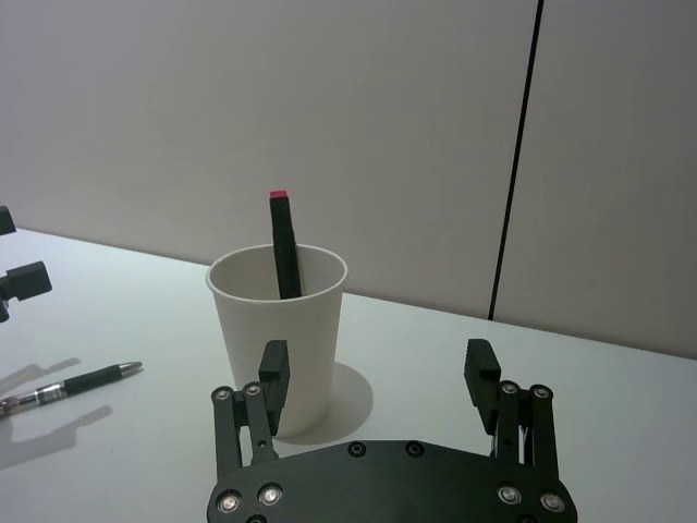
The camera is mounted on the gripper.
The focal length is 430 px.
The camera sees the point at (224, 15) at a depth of 41.9 cm.
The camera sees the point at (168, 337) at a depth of 40.0 cm.
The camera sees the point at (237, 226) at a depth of 51.4 cm.
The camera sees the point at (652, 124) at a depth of 33.3 cm.
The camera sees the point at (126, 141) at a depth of 52.1 cm.
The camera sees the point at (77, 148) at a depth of 55.3 cm.
